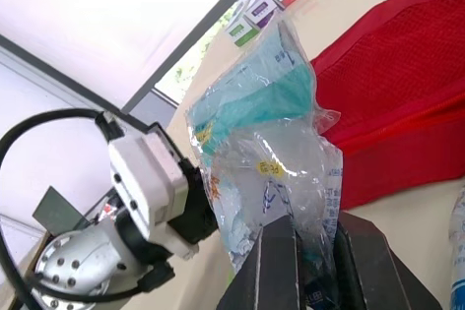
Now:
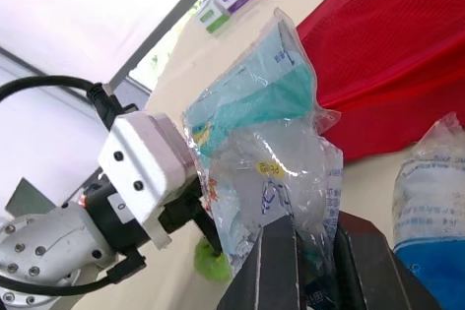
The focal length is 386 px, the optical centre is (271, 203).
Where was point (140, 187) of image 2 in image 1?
moved
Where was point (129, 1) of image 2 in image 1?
[158, 15]
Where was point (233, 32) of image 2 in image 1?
hidden
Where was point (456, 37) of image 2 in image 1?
out of view
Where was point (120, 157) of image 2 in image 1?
moved
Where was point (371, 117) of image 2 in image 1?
[421, 140]
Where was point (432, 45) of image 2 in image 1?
out of view
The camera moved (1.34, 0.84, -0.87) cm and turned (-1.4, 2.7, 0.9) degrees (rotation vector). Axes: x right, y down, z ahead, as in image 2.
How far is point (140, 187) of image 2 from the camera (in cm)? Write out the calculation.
Same point in image 1: it moved, so can't triangulate
Estimated depth ~ 20.8 cm
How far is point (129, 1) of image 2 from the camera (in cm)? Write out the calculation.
Same point in image 1: (158, 15)
Lens distortion: small
Corrected for the turn = (158, 15) rotated by (1.4, -2.7, -0.9) degrees = (133, 2)
Shift in x = 133 - 129 = 4 px, too small to triangulate
Estimated depth ~ 96.2 cm
